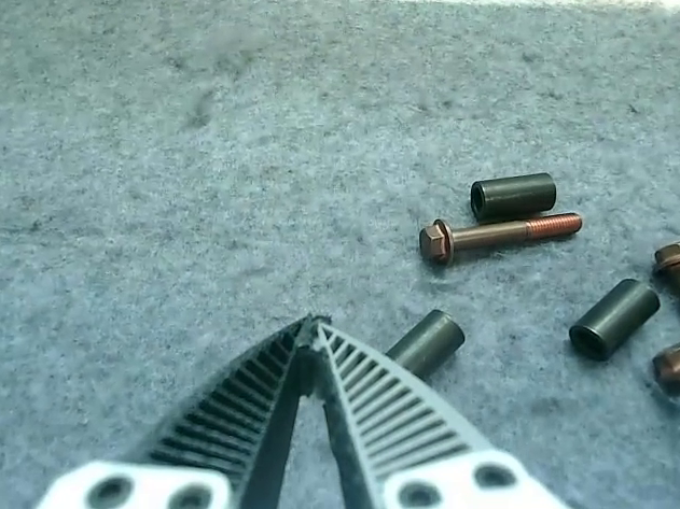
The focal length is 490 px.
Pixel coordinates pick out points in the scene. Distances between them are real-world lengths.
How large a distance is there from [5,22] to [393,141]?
0.25 metres

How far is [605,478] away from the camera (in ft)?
0.59

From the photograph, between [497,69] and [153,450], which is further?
[497,69]

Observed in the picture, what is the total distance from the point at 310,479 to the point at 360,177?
0.452 feet

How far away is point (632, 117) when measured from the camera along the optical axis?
0.852ft

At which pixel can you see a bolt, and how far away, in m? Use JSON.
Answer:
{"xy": [498, 234], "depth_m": 0.216}

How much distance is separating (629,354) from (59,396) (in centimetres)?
23.0

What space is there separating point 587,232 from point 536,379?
0.08 metres

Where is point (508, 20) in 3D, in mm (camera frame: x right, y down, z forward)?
(102, -142, 296)

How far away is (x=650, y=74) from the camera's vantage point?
27.5 centimetres

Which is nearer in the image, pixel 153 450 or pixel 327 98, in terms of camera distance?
pixel 153 450

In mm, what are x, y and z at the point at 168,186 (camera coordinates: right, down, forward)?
(-84, -33, 239)

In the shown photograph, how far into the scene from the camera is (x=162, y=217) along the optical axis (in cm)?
23.1

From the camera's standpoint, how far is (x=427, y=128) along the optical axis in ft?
0.84

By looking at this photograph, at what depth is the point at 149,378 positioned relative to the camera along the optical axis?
0.642ft

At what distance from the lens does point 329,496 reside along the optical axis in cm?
17.6

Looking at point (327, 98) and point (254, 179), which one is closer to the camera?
point (254, 179)

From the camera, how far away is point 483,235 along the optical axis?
21.5 centimetres
